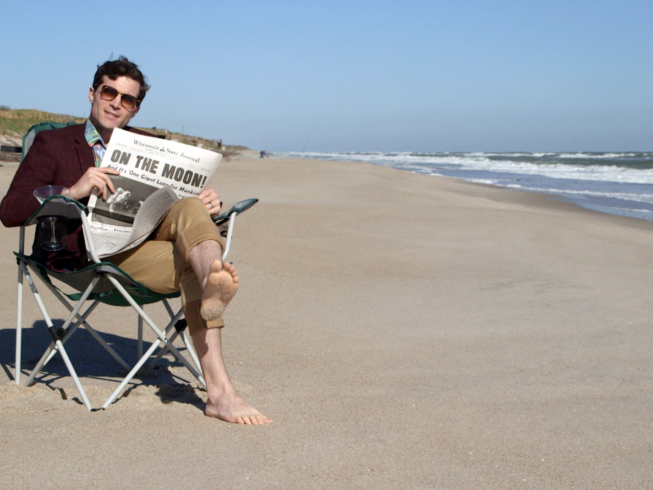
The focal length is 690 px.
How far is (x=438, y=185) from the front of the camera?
60.7ft

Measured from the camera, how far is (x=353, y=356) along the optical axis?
3.48m

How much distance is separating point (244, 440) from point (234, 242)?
4.02m

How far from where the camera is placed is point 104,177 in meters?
2.64

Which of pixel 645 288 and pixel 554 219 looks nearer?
pixel 645 288

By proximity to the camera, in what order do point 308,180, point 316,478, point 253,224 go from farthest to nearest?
point 308,180
point 253,224
point 316,478

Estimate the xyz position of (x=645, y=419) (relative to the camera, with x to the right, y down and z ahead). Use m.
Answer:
(1.24, 0.68, 2.76)

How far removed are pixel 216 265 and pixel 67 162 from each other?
1015mm

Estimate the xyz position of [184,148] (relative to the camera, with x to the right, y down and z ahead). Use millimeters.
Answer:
(-567, -387, 2737)

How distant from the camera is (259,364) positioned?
10.8 feet

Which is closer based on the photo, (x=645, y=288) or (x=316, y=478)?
(x=316, y=478)

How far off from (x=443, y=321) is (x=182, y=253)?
2132 millimetres

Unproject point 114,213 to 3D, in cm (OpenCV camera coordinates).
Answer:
(-86, -13, 276)

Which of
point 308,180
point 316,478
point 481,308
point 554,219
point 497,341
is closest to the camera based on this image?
point 316,478

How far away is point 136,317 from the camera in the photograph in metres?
4.05

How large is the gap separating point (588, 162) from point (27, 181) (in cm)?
4383

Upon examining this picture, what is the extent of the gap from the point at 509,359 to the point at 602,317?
1180 millimetres

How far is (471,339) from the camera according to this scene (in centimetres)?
383

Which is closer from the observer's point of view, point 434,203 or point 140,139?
point 140,139

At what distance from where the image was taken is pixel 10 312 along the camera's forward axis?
393 centimetres

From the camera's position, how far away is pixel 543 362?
3.45 metres

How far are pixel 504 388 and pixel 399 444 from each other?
0.84 m

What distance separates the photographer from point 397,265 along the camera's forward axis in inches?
228
